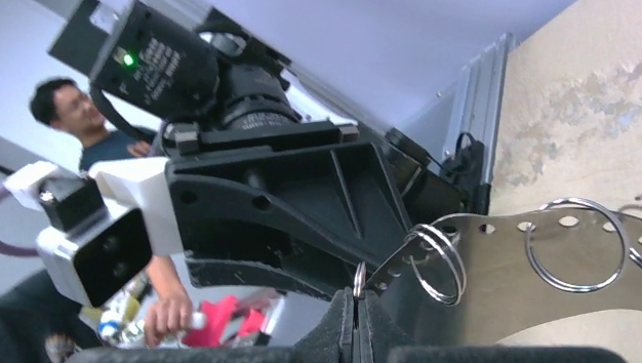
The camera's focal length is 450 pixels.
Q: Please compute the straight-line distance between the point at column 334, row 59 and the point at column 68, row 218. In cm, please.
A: Roughly 61.3 cm.
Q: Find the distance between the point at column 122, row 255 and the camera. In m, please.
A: 0.221 m or so.
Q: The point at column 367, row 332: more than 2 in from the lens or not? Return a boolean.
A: True
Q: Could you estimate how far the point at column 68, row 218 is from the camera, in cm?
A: 20.7 cm.
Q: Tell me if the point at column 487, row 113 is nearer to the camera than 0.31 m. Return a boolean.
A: False
